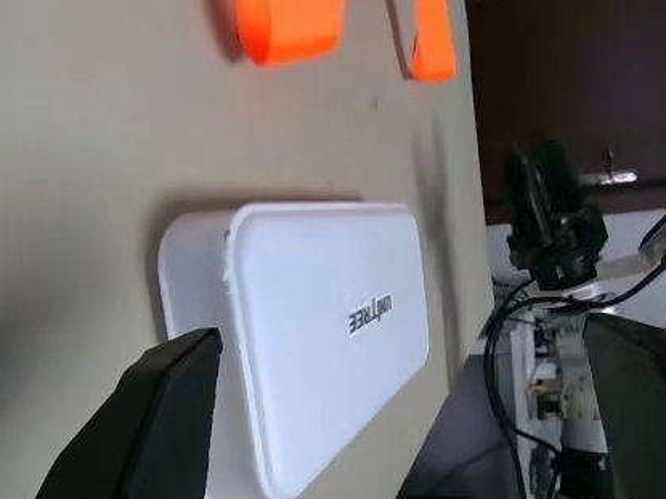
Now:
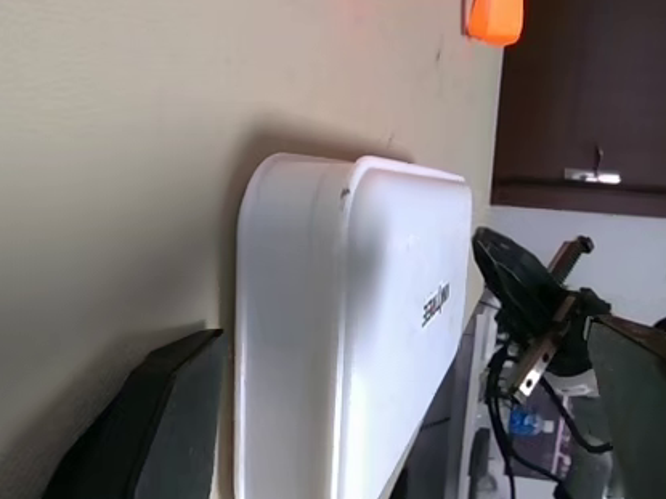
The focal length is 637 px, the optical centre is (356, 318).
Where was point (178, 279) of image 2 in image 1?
[109, 319]
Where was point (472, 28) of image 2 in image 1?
[415, 71]
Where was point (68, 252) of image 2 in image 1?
[7, 307]
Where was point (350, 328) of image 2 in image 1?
[252, 341]
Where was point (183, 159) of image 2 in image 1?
[98, 231]
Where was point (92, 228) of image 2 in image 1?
[24, 289]
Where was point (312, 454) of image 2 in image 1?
[240, 442]
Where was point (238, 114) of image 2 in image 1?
[146, 191]
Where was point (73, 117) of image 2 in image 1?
out of view
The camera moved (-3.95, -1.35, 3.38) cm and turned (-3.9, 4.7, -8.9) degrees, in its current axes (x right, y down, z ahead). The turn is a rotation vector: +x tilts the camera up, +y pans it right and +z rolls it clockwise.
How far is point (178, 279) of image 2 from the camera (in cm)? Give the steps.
In image 1: (109, 319)
Lens distortion: small
With the camera's turn undone = (109, 319) rotated by (3.9, -4.7, 8.9) degrees = (52, 231)
Disparity in x = 52 - 178 = -126 px
Pixels from centre = 52 - 356 = -304 px
Depth = (focal length × move right - pixels from centre × move ahead) / disparity = (637 × (-3.95) - (-304) × 3.38) / (-126) = (-2516.15 - (-1027.52)) / (-126) = -1488.63 / (-126) = 11.8 cm
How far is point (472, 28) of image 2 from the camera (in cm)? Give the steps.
In image 1: (415, 71)
Lens distortion: small
With the camera's turn undone = (415, 71) rotated by (3.9, -4.7, 8.9) degrees = (405, 30)
Disparity in x = 405 - 472 = -67 px
Pixels from centre = 405 - 356 = 49 px
Depth = (focal length × move right - pixels from centre × move ahead) / disparity = (637 × (-3.95) - 49 × 3.38) / (-67) = (-2516.15 - 165.62) / (-67) = -2681.77 / (-67) = 40.0 cm
